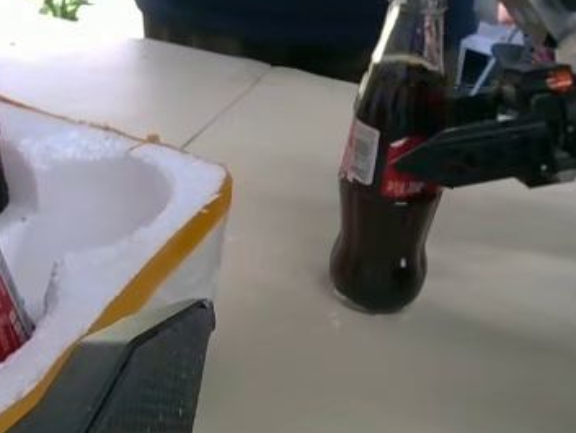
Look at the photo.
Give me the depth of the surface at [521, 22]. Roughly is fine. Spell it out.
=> thirty-three centimetres
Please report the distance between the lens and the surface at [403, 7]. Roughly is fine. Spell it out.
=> thirty centimetres
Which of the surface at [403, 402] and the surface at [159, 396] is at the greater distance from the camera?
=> the surface at [403, 402]
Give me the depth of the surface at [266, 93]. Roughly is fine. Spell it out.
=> sixty-six centimetres
